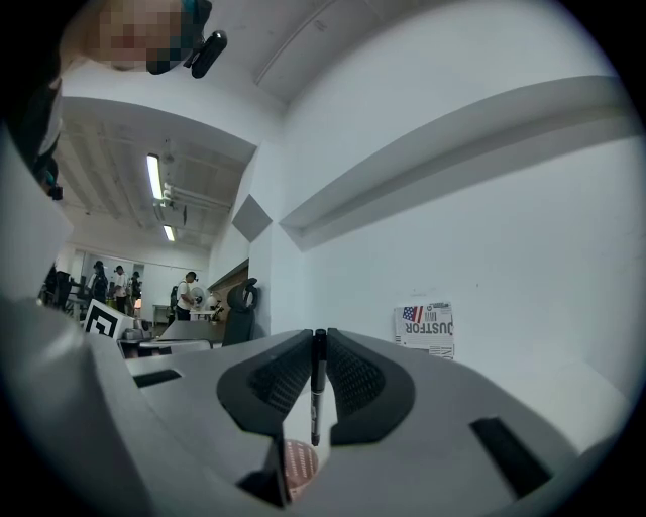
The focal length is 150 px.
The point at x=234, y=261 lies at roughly 1.699 metres from the camera.
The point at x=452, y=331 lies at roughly 0.310 metres from the camera.
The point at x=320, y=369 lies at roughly 0.099 metres from the camera.
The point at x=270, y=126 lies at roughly 1.111 metres from the camera.
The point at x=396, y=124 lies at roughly 0.374 metres from the camera.
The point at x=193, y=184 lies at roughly 2.393 metres from the camera.
